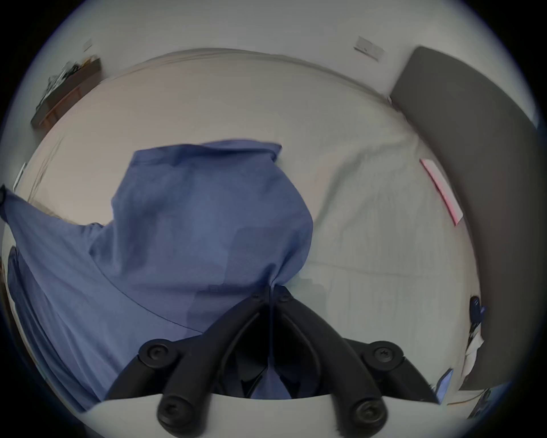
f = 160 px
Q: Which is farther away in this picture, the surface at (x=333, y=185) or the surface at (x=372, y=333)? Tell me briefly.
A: Farther: the surface at (x=333, y=185)
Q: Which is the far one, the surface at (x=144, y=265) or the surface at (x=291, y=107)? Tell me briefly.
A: Farther: the surface at (x=291, y=107)
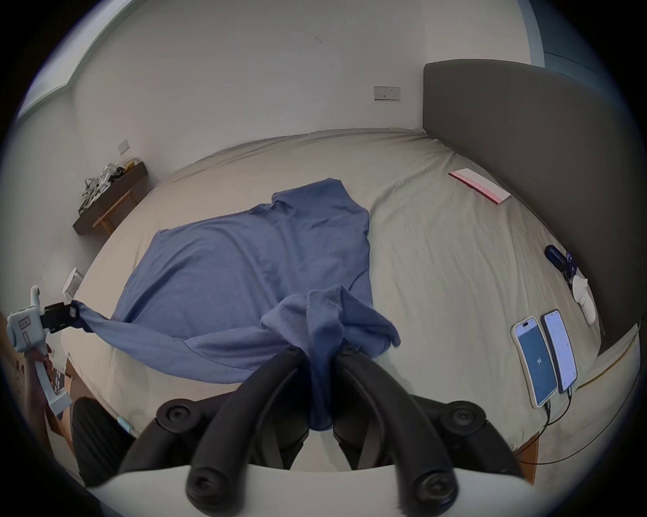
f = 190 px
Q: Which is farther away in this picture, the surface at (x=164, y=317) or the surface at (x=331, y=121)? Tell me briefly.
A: Farther: the surface at (x=331, y=121)
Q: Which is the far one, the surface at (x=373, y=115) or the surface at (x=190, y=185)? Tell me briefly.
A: Farther: the surface at (x=373, y=115)
